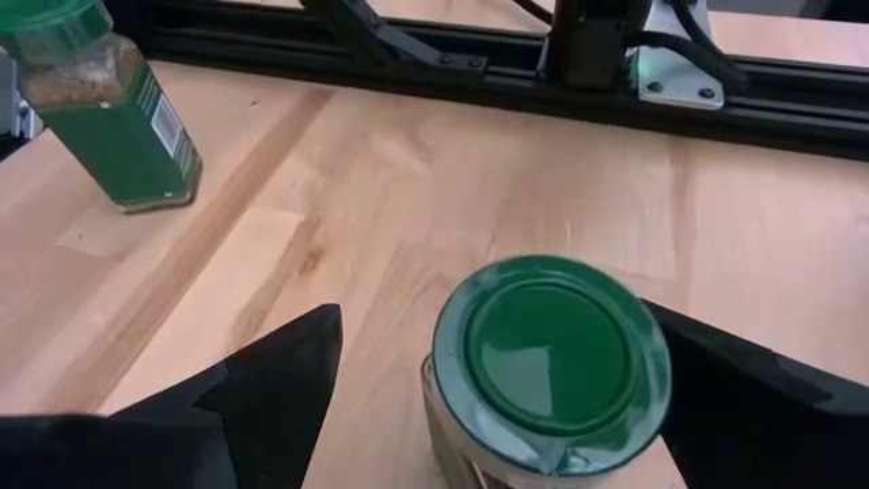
Determine the axial distance between the fingertips and the green lid at x=49, y=27. Answer in inches.
4.0

In 3D, how far are the fingertips from the green-lidded jar at x=91, y=90, in inches?
8.2

What's the left-right and up-down distance between where the gripper is pointing and the green lid at x=49, y=27, in inches? Use signs: + is right and down.
-6.6, -3.0

